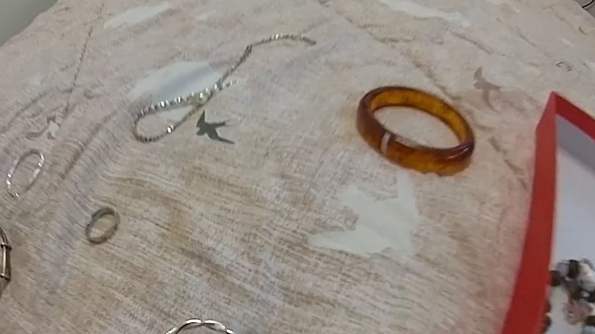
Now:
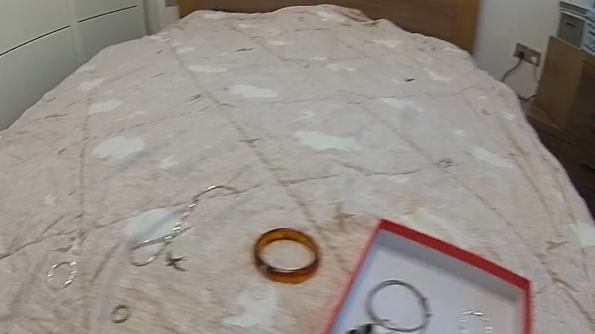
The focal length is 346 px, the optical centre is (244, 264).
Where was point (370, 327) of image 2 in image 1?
[577, 268]
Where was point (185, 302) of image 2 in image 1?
[230, 199]
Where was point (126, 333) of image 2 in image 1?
[107, 264]
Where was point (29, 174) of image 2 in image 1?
[20, 63]
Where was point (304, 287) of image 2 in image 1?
[459, 183]
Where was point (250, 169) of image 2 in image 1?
[329, 22]
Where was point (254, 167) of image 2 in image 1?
[335, 21]
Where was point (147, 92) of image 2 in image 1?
out of view
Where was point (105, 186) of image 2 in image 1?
[112, 52]
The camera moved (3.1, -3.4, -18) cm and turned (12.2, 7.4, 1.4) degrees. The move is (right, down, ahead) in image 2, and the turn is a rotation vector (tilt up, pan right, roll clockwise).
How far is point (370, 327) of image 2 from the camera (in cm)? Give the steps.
In image 1: (577, 268)
Lens distortion: too large to triangulate
Depth by eye ≈ 31.2 cm
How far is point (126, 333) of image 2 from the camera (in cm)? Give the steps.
In image 1: (107, 264)
Lens distortion: too large to triangulate
Depth by eye ≈ 32.7 cm
